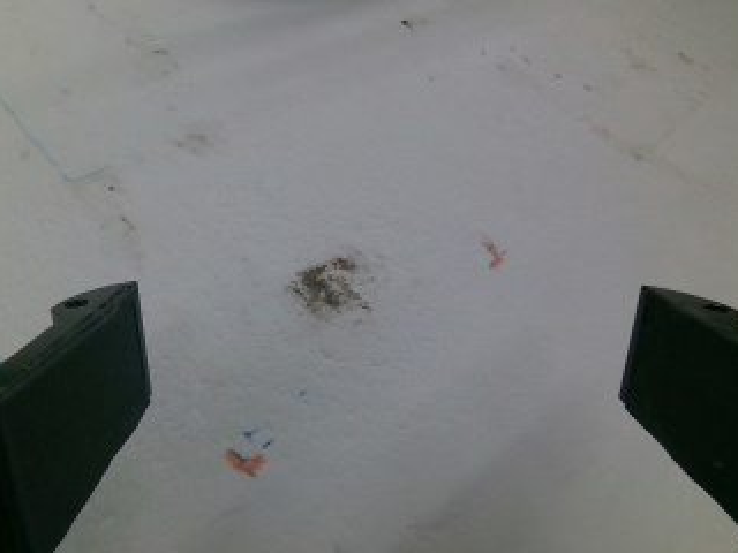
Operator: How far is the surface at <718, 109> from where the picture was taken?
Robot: about 24.9 centimeters
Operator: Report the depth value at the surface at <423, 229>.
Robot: about 17.0 centimeters
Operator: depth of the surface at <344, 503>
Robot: about 11.6 centimeters
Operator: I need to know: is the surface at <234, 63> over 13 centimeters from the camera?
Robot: yes
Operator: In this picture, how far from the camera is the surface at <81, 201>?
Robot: about 15.0 centimeters
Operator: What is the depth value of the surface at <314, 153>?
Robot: about 18.1 centimeters
